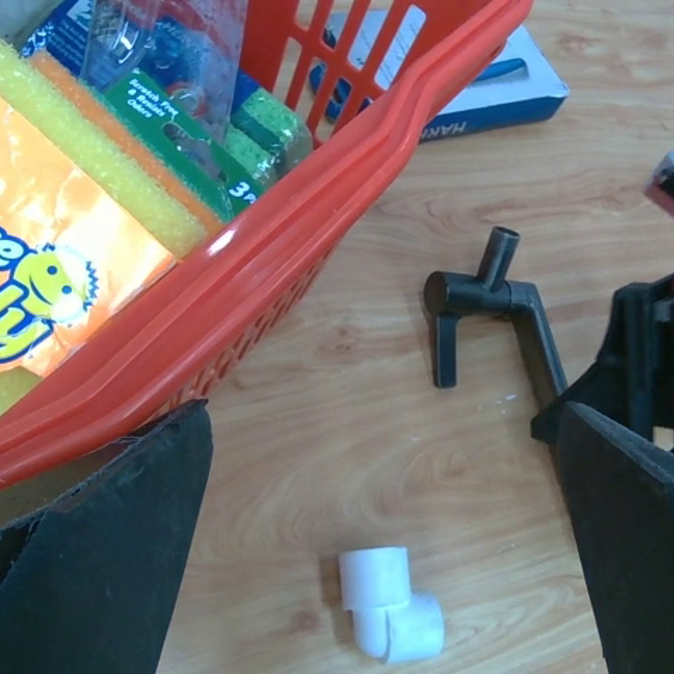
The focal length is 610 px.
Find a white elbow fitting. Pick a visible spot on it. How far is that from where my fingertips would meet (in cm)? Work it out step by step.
Where the fingertips would meet: pixel (383, 413), depth ≈ 14.9 cm
White elbow fitting: pixel (396, 614), depth ≈ 31.2 cm
Ahead = object depth - fingertip depth = 31.2 - 14.9 = 16.3 cm
Right of the fingertips ≈ 0.5 cm
Down from the fingertips ≈ 12.3 cm
Total distance = sqrt(ahead^2 + right^2 + down^2) = sqrt(16.3^2 + 0.5^2 + 12.3^2) = 20.4 cm
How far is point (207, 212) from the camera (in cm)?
16.8
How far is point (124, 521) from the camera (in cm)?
9.9
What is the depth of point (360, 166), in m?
0.157
